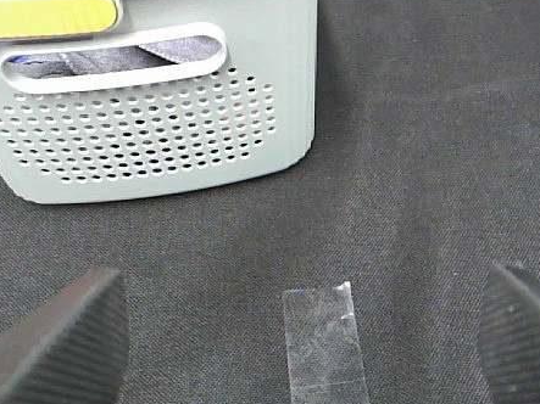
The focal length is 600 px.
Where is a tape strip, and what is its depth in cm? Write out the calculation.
Position in the image: (330, 400)
Edges: (292, 386), (363, 376)
Size in the image = √((363 - 292)² + (386 - 376)²) = 72 px
Physical size ≈ 4.2 cm
Distance = focal length · physical size / size in the image = 600 · 4.2 / 72 = 35.0 cm
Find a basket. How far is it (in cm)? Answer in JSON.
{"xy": [224, 118], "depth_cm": 38.5}
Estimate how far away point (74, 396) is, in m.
0.096
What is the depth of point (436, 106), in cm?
49.3
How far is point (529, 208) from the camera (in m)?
0.426
